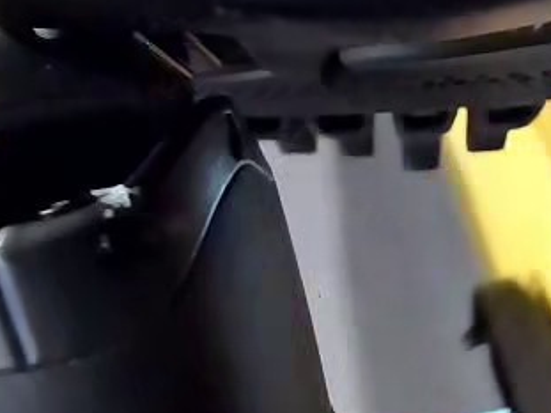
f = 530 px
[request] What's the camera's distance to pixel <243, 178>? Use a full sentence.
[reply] Pixel <243, 178> is at a depth of 8.0 cm.
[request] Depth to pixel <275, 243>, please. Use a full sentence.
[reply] The camera depth at pixel <275, 243> is 9.0 cm.
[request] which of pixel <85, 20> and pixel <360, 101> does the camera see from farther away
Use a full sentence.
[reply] Depth comparison of pixel <85, 20> and pixel <360, 101>: the farther is pixel <360, 101>.
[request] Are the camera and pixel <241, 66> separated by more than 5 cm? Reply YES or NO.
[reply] YES
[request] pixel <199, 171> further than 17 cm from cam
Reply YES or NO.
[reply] NO
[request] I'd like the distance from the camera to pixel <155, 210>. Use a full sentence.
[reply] The range from the camera to pixel <155, 210> is 6.3 cm.
